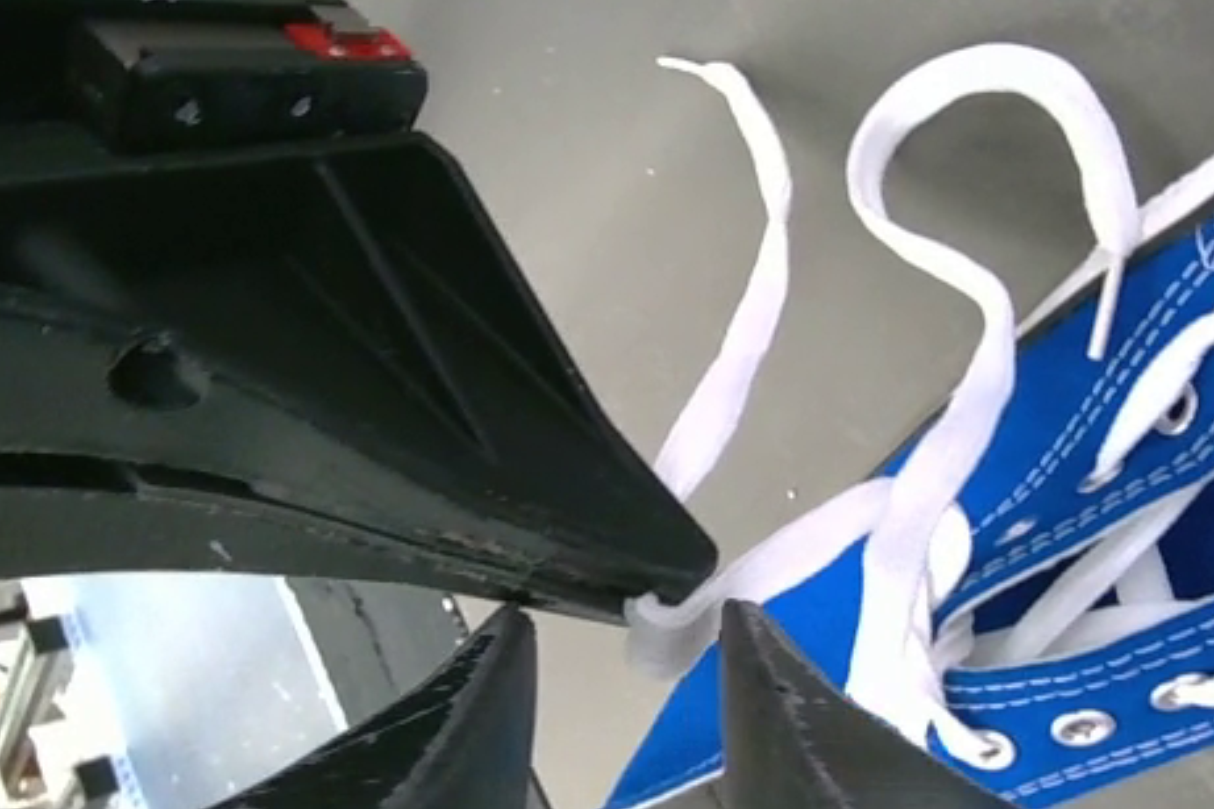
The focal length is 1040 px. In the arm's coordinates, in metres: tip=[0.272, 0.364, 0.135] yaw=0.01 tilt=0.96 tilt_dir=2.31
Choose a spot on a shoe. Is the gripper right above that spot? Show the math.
Shoe: at (1188, 517)
Spot straight below the gripper: (629, 619)
Offset right in the image: about 0.052 m
Offset up in the image: about 0.010 m
Image right, in the arm's axes = (cos(yaw), sin(yaw)) = (cos(0.01), sin(0.01)) = (1.000, 0.010)
Image up, in the arm's axes = (-sin(yaw), cos(yaw)) = (-0.010, 1.000)
Move = offset right * image right + offset up * image up = 0.052 * (1.000, 0.010) + 0.010 * (-0.010, 1.000) = (0.052, 0.011) m
New position = tip + move = (0.272, 0.364) + (0.052, 0.011) = (0.324, 0.375) m
Length of the move = sqrt(0.052^2 + 0.011^2) = 0.053 m
Lined up (within 0.02 m)? 0.053 >= 0.02, so no
